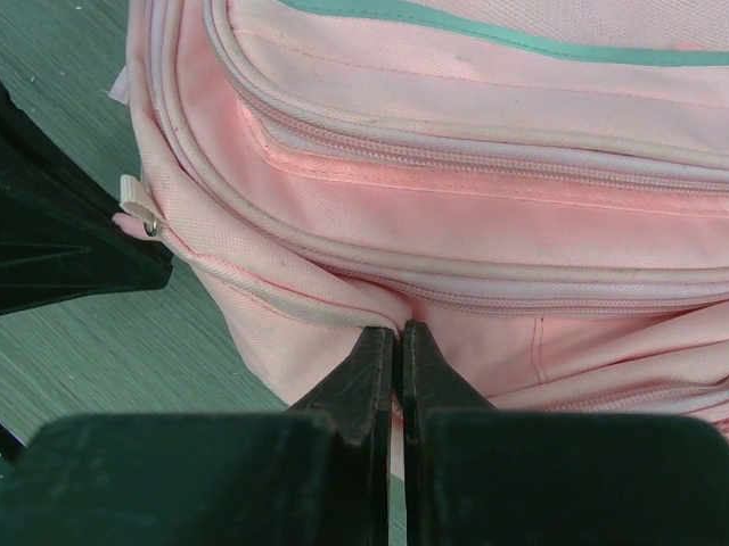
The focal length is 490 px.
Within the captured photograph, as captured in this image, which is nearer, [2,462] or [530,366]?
[530,366]

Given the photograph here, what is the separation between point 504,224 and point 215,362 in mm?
230

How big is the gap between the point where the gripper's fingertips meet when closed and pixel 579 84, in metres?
0.096

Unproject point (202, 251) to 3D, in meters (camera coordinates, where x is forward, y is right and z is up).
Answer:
(0.138, -0.044, 0.006)

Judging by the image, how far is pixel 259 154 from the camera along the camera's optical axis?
0.496 feet

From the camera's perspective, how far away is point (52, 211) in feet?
0.555

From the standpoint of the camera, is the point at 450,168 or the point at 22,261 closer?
the point at 450,168

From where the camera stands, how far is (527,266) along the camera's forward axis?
5.49 inches

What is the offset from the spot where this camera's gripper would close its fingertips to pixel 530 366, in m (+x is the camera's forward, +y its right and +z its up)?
(0.003, 0.042, -0.013)

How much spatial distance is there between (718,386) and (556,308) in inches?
2.47

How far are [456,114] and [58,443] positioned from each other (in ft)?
0.423

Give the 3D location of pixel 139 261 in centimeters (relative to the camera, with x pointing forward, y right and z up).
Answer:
(20.4, -8.9, 0.5)

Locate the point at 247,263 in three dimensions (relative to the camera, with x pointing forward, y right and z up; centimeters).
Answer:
(13.6, -3.1, 0.3)

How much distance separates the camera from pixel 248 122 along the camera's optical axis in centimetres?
15.2

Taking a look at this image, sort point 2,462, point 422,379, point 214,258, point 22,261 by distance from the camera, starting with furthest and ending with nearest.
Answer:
point 2,462 → point 22,261 → point 214,258 → point 422,379

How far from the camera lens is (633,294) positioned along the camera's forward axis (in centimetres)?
14.1

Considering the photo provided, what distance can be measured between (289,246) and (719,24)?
0.162m

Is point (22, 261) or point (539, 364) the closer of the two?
point (539, 364)

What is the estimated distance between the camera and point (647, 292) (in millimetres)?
141

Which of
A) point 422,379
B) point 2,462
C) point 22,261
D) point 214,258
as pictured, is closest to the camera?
point 422,379

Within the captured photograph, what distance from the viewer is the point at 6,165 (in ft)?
0.506

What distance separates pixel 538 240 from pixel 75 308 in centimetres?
29.3

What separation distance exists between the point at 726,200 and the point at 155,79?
0.185 m

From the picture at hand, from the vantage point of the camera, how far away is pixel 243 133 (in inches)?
6.04

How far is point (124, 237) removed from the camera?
19.5cm

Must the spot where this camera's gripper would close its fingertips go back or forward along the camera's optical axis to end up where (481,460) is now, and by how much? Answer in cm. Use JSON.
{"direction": "back", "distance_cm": 11.7}

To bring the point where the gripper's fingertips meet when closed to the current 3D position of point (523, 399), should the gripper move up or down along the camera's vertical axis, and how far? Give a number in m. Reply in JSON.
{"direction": "down", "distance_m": 0.022}
